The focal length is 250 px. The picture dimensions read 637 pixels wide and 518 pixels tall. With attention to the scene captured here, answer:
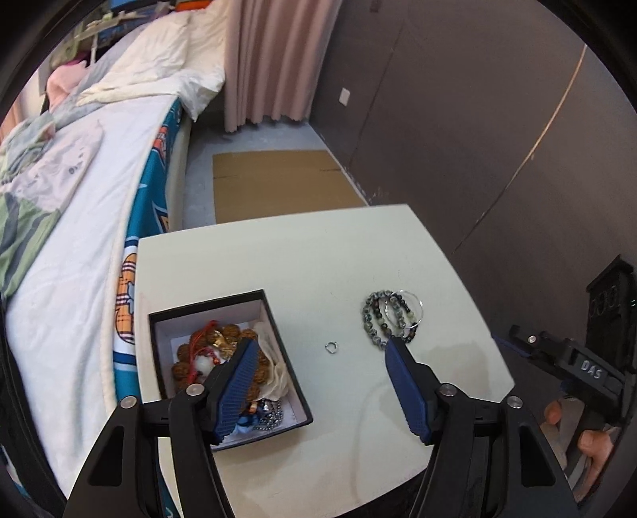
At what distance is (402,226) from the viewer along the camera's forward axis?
38.6cm

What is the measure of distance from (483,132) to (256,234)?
0.705 meters

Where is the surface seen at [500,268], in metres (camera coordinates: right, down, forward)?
(0.524, -0.026, 0.576)

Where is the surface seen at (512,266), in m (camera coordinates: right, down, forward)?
(0.541, -0.030, 0.534)

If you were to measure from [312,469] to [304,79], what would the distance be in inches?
69.43

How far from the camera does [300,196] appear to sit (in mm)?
1074

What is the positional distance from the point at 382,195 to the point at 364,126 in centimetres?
38.2

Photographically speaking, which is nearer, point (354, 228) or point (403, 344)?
point (403, 344)

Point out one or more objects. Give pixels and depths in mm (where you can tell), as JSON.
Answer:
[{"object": "small silver ring", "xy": [331, 348]}, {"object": "dark wall", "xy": [478, 120], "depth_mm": 510}, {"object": "black jewelry box", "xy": [276, 341], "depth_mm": 188}, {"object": "bed", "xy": [80, 199]}, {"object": "thin silver bangle", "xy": [414, 303]}, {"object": "white table", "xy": [303, 255], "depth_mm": 311}]

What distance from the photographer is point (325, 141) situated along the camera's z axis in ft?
4.659

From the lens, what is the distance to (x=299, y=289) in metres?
0.283

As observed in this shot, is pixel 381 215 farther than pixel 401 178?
No

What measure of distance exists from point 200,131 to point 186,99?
0.700m

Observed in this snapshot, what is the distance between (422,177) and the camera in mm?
797

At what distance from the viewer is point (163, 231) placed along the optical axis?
1.311 ft

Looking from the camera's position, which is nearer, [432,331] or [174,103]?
[432,331]

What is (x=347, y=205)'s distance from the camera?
110.6cm

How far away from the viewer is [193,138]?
1.197m
